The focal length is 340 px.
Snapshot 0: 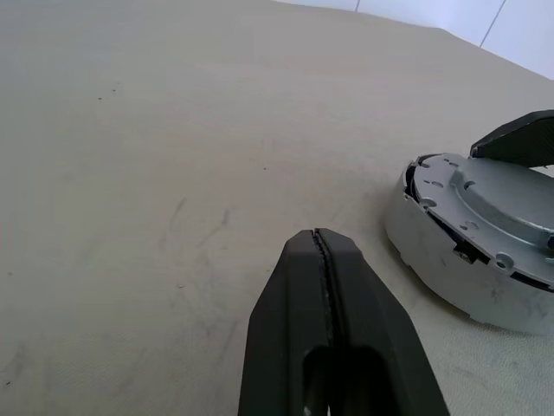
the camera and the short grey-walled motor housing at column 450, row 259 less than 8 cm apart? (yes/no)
No

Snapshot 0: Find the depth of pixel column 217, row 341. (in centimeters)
11.2 cm

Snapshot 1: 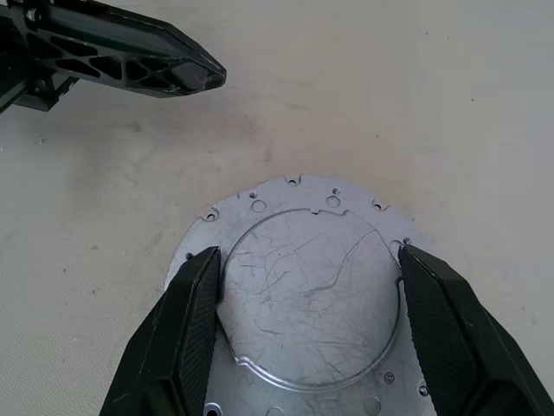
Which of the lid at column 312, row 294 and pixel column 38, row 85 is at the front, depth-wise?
The lid at column 312, row 294

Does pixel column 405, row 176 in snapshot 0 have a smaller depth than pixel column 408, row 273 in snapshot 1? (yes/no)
No

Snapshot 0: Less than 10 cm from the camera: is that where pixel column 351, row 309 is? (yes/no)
Yes

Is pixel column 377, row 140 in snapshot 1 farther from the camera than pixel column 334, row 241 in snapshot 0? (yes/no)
Yes

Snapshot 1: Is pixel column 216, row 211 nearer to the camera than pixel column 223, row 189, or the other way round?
Pixel column 216, row 211

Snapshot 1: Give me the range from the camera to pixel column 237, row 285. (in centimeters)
10.2 cm

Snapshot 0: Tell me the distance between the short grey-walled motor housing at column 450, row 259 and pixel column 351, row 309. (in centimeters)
9.1 cm

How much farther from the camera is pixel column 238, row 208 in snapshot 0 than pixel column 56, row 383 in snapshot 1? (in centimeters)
5.0 cm

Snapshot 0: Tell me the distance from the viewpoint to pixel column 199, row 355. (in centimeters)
10.8 cm

